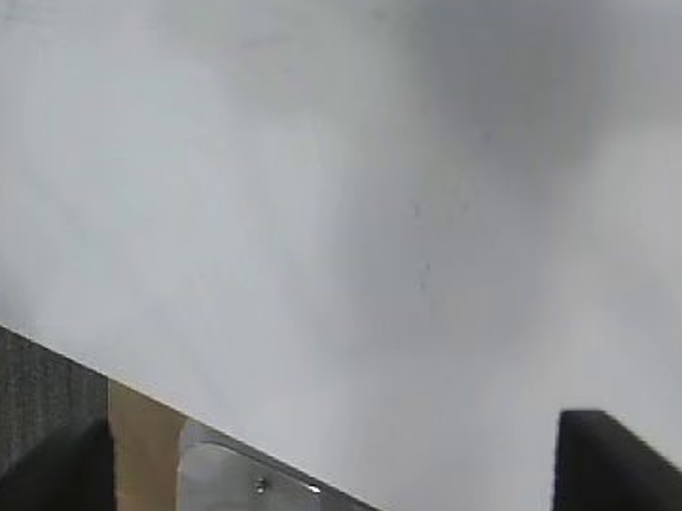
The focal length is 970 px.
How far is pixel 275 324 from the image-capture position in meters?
0.379

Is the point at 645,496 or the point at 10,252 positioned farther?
the point at 10,252

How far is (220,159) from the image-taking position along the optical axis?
0.377 meters

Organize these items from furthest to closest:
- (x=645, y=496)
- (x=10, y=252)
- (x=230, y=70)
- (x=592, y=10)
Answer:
(x=10, y=252)
(x=230, y=70)
(x=592, y=10)
(x=645, y=496)

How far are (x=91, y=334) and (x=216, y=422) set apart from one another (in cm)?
7.6

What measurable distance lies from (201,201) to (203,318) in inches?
1.94

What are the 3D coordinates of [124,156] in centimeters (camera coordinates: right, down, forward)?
(-9.1, -4.2, 40.4)

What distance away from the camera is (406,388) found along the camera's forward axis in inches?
13.87

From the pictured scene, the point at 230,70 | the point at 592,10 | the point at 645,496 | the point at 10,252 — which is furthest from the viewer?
the point at 10,252

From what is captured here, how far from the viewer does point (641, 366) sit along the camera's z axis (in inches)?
12.01

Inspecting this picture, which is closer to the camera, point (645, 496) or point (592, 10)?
point (645, 496)

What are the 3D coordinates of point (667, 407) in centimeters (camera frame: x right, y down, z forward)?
(10.0, 4.7, 30.4)

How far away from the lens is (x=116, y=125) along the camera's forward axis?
40.4 cm

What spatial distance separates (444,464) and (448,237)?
8.3 centimetres

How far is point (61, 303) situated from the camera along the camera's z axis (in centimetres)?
44.4

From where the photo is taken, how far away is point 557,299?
12.40 inches

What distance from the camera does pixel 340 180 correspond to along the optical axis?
0.350 metres

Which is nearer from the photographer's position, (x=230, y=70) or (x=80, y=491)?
(x=80, y=491)

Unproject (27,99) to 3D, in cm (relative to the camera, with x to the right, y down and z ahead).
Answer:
(-13.9, -7.0, 42.8)

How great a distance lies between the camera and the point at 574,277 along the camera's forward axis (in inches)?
12.23

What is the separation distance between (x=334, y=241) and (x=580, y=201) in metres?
0.094

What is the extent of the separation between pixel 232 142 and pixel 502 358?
0.432 feet

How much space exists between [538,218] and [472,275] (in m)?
0.031
